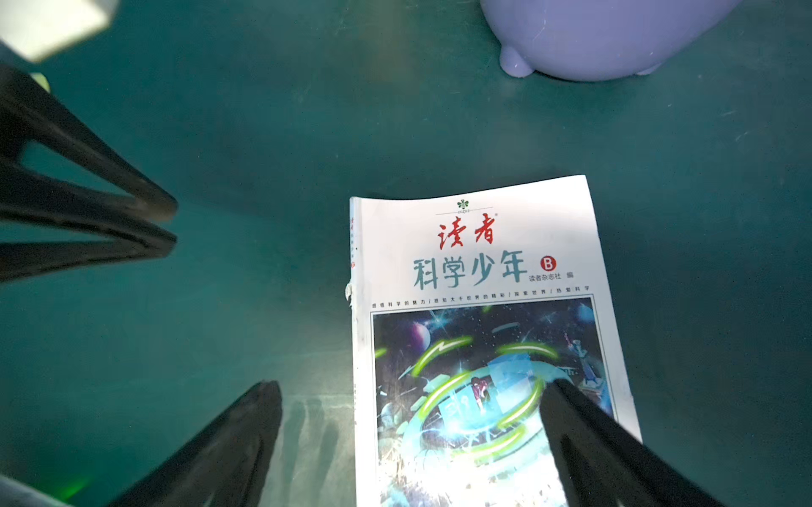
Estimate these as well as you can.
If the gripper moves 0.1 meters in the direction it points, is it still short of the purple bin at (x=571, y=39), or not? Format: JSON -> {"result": true}
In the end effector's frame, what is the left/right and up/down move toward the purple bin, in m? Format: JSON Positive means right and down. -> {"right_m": 0.124, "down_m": -0.120}
